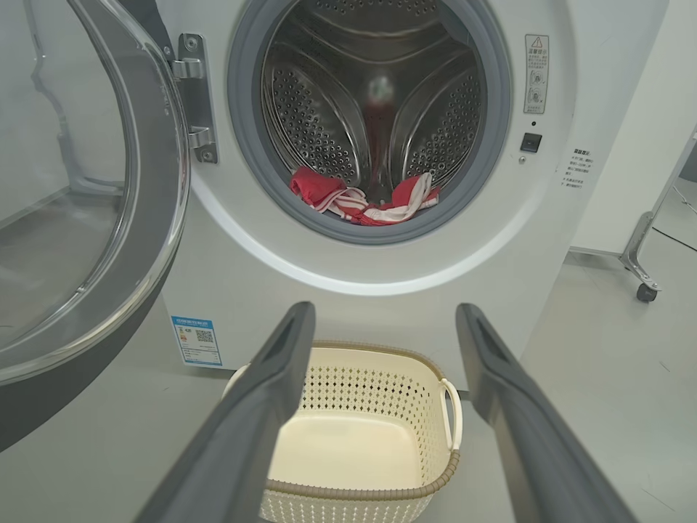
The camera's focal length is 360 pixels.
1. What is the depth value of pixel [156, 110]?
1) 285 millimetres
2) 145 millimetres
1) 285 millimetres
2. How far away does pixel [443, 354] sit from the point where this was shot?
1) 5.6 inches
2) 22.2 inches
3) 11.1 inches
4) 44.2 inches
2) 22.2 inches
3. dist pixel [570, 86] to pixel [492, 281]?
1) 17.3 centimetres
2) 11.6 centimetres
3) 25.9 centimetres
3) 25.9 centimetres
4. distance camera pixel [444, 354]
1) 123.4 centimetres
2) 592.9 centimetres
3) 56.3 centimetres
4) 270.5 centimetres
3) 56.3 centimetres
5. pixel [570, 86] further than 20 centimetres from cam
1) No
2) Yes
2) Yes
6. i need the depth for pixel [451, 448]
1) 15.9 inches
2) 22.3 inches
1) 15.9 inches
